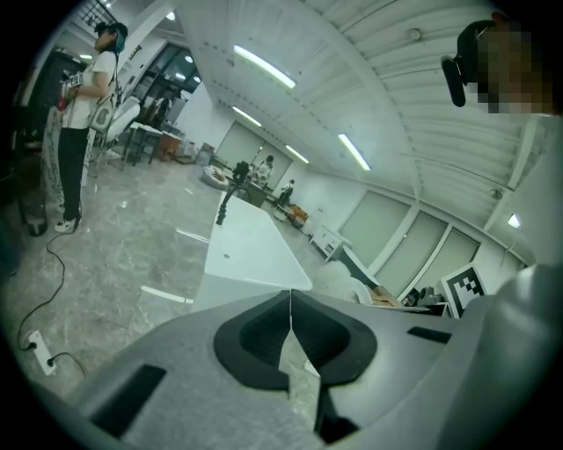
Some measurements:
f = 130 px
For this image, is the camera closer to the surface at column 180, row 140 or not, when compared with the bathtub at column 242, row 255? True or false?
false

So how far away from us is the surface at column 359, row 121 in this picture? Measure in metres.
1.94

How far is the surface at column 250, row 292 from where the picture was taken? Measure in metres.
0.64

